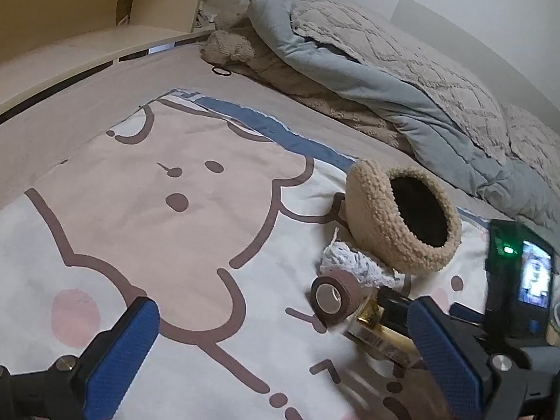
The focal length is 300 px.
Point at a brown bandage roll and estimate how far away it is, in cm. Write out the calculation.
Position in the image: (336, 292)
Edge pixels: (312, 308), (359, 283)
Size in the image = √((359 − 312)² + (308 − 283)²) = 53 px
Physical size ≈ 4.9 cm
Distance = focal length × physical size ÷ size in the image = 300 × 4.9 ÷ 53 = 27.7 cm
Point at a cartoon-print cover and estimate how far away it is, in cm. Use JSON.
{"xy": [247, 407], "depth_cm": 17.7}
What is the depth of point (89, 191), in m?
0.241
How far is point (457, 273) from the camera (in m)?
0.350
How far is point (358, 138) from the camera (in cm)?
63.2
